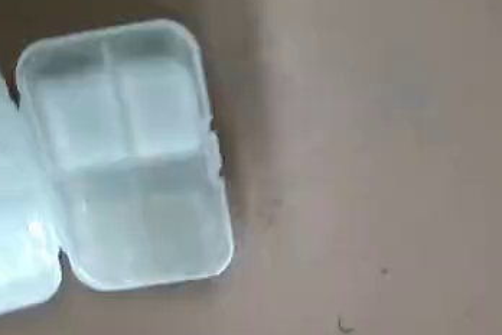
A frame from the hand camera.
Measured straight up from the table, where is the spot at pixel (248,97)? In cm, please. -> Its height is 0.0 centimeters.
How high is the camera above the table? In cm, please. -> The camera is at 25.3 centimeters.
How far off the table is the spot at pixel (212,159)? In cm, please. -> It's 2.7 centimeters up.
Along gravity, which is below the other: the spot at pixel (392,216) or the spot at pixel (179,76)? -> It's the spot at pixel (392,216).
